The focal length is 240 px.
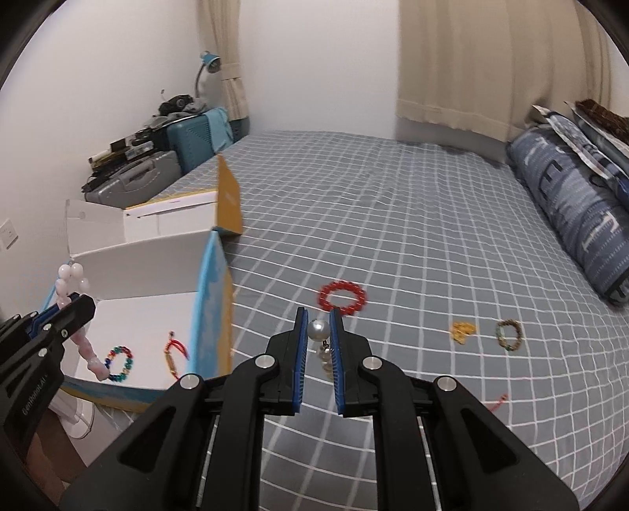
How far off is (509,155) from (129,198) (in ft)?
5.586

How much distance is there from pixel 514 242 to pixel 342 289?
0.512 m

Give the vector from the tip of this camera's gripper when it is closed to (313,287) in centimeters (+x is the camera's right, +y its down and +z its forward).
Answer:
(-1.5, 1.6, 27.4)

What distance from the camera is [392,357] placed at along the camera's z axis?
29.3cm

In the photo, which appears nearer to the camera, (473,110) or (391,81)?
(473,110)

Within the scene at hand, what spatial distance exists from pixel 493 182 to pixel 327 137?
2.615 ft

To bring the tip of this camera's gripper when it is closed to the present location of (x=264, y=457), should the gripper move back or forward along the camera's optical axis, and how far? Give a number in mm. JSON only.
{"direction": "forward", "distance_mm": 60}

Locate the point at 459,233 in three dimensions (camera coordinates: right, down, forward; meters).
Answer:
(0.352, -0.058, 0.545)

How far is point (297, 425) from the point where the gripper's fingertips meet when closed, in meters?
0.187

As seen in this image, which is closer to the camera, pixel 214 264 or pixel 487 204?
pixel 214 264

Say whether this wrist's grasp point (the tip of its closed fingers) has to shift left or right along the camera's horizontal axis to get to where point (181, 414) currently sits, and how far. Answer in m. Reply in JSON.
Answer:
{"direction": "left", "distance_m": 0.039}

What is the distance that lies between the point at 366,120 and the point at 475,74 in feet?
1.942

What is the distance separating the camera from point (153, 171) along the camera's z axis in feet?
2.619

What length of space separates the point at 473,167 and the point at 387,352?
0.945 m

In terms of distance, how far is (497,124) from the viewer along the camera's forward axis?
70.7 cm

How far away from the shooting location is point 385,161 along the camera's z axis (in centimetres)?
91.6

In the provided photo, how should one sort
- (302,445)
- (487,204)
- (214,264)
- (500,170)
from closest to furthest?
1. (302,445)
2. (214,264)
3. (487,204)
4. (500,170)

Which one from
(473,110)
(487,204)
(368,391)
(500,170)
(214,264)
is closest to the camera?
(368,391)

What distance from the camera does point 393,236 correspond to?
0.531m

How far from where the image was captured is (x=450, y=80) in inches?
27.70

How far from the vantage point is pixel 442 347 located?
0.970ft

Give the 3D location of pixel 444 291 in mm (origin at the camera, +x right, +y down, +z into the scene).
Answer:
(218, 62, 387)

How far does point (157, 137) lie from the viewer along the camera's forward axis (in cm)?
85.1

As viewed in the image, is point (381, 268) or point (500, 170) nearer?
point (381, 268)

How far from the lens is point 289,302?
375 millimetres

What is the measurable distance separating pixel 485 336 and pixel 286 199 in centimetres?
60.7

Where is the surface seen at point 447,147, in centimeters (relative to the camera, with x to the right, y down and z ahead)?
(61.0, -52.5, 97.0)
